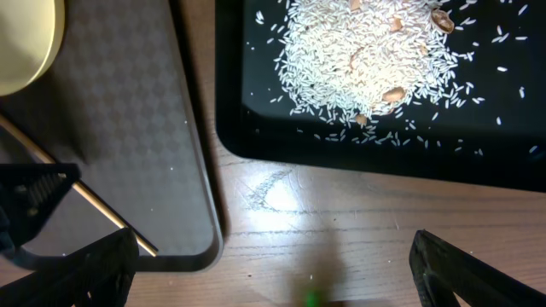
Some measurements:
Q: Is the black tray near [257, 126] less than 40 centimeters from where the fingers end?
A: yes
